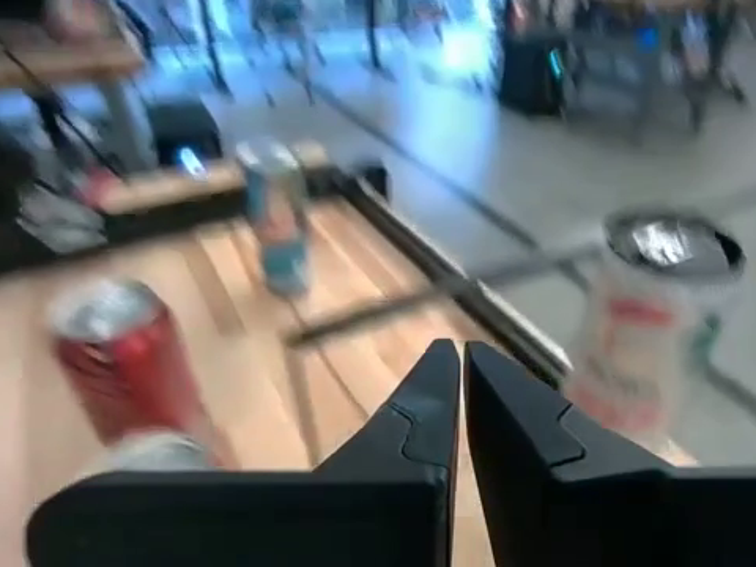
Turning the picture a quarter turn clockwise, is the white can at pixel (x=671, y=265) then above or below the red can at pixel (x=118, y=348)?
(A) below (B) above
A
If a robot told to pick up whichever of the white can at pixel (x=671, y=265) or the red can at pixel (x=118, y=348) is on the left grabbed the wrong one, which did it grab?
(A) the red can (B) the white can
B
